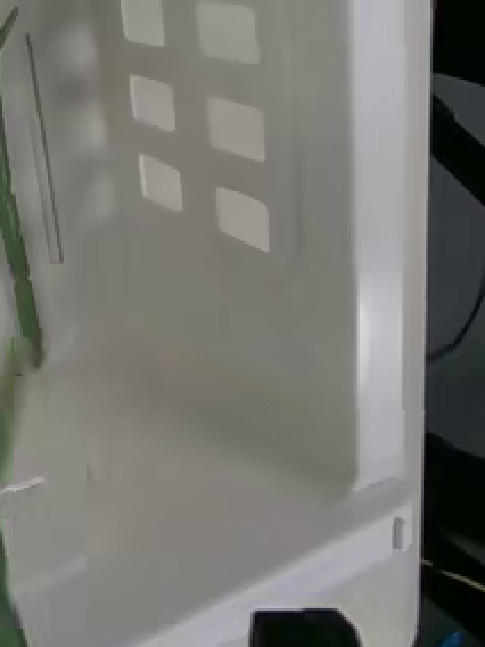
please estimate depth for the point at column 424, row 593
Options: 66.0 cm | 114.4 cm | 198.1 cm

66.0 cm

What is the distance between the camera and the point at column 5, row 449?
Options: 18.2 cm | 38.6 cm | 12.5 cm | 26.5 cm

26.5 cm

Which is further off, the point at column 422, row 194 or the point at column 167, row 429?
Options: the point at column 422, row 194 | the point at column 167, row 429

the point at column 167, row 429

